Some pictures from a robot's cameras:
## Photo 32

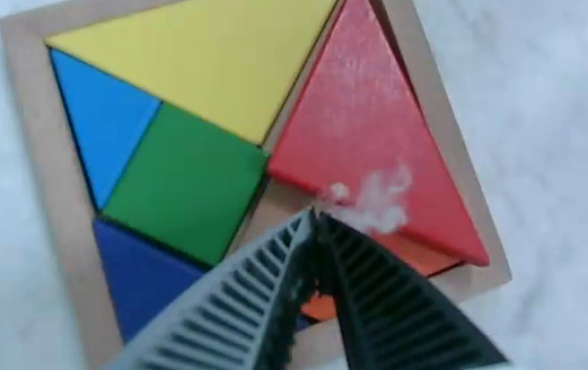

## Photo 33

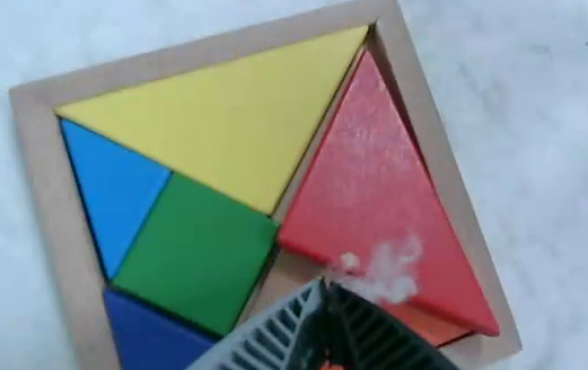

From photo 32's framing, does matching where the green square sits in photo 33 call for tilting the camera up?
yes
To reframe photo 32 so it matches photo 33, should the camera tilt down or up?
up
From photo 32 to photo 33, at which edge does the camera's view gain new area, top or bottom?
top
